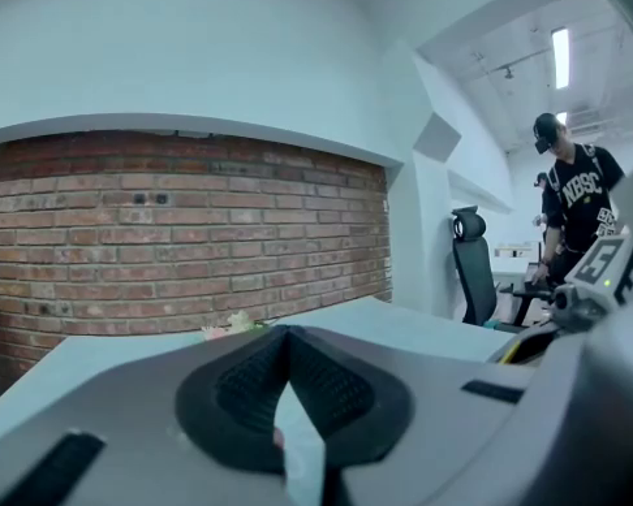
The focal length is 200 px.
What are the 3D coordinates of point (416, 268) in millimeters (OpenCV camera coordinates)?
(504, 85, 965)

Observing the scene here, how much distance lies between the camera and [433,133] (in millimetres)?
837

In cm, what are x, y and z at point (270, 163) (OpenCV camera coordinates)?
(-17.1, -34.1, 67.9)

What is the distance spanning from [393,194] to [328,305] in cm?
67.0

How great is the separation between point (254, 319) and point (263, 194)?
1.500ft

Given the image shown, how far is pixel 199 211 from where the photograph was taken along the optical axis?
1.826ft

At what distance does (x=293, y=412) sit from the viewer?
0.294 m

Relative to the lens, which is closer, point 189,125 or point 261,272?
point 189,125

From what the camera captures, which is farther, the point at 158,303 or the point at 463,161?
the point at 463,161

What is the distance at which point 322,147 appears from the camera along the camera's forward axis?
72.2 cm

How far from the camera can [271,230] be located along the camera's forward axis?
69.6 cm

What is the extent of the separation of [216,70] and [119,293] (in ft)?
2.558

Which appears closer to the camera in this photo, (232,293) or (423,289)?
(232,293)

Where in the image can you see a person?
(577, 210)

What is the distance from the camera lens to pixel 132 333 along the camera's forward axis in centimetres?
44.7

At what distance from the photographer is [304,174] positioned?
76.2 cm

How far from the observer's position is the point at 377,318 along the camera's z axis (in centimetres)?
70.6

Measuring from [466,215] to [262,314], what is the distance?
114.1 cm
